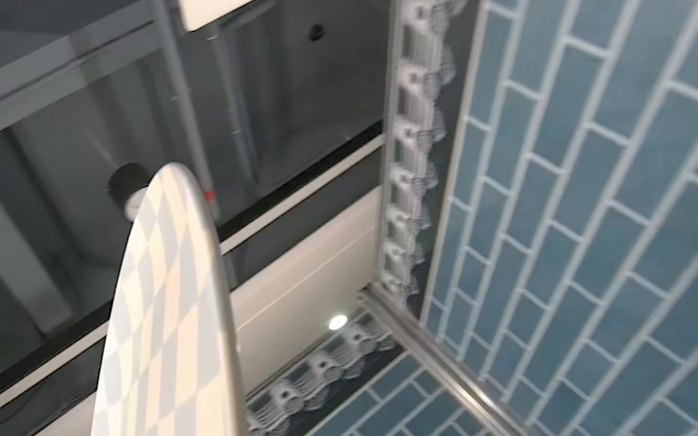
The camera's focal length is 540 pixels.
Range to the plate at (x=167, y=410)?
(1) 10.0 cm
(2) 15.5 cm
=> 2
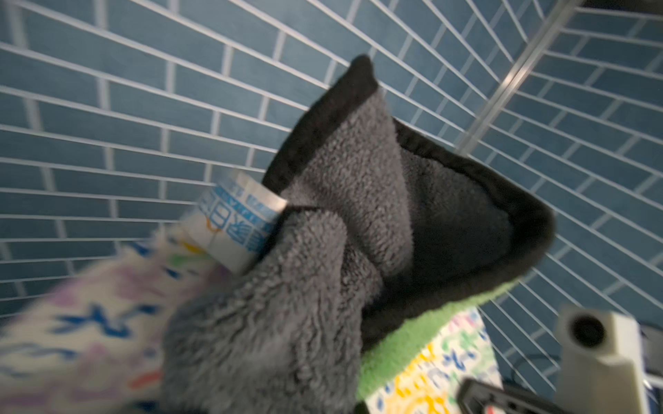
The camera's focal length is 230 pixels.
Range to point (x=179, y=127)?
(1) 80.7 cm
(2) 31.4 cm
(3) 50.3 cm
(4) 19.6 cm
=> 2
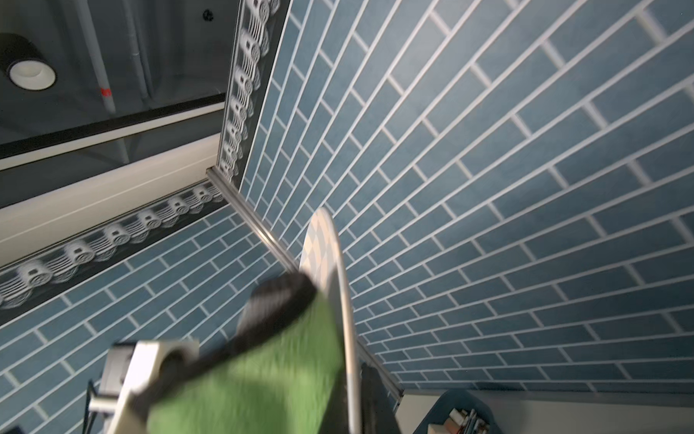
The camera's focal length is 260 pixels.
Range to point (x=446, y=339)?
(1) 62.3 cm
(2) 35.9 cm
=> 1
